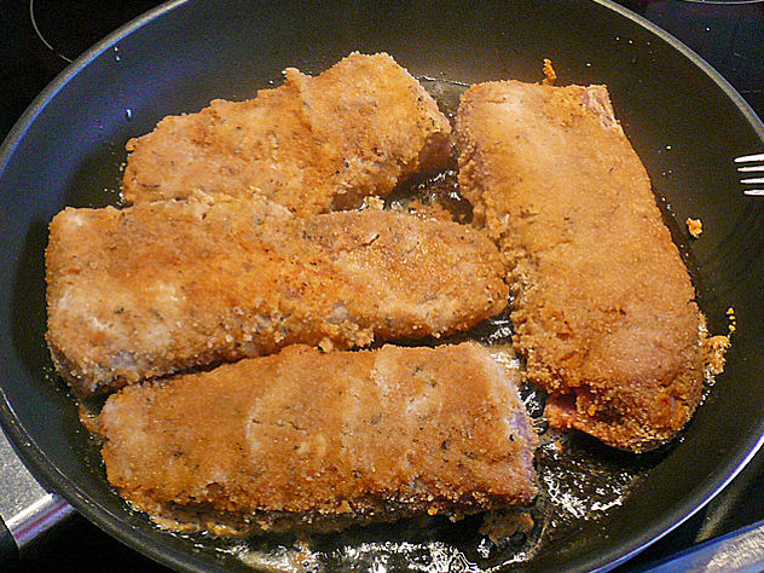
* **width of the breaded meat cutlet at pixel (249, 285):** 56 millimeters
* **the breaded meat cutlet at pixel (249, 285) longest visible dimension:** 168 millimeters
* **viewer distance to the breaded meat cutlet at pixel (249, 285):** 381 millimeters
